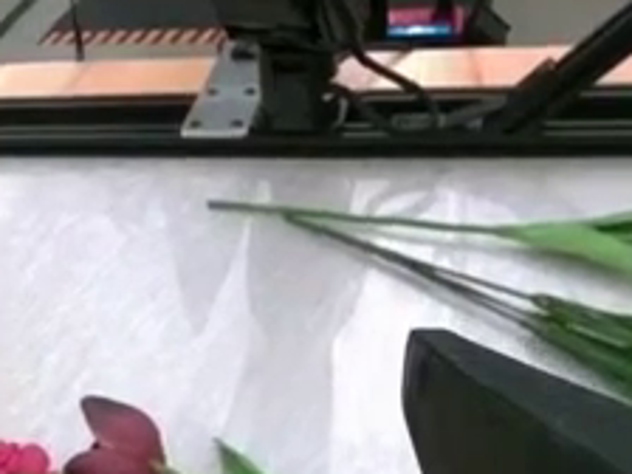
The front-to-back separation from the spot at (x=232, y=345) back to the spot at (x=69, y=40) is 99.2 inches.
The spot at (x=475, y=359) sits 4.0 inches from the camera.
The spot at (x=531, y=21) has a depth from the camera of 111.0 inches.
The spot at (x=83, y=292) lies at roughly 22.4 inches from the camera.
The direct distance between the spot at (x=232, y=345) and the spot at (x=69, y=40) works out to 108.0 inches.
